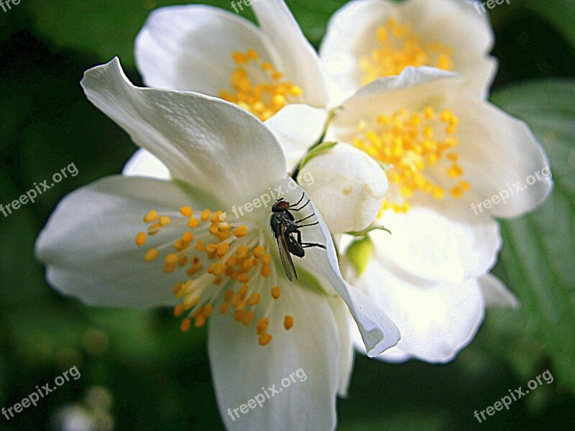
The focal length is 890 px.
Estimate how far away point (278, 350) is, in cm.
7.2
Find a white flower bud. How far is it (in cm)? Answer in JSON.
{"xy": [345, 187], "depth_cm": 6.5}
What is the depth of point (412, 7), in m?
0.082
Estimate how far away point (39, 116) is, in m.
0.088
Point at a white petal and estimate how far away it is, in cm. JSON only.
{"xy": [192, 134], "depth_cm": 6.5}
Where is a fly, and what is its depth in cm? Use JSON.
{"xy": [287, 233], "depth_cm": 6.6}
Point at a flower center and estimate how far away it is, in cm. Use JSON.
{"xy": [214, 267], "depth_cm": 7.0}
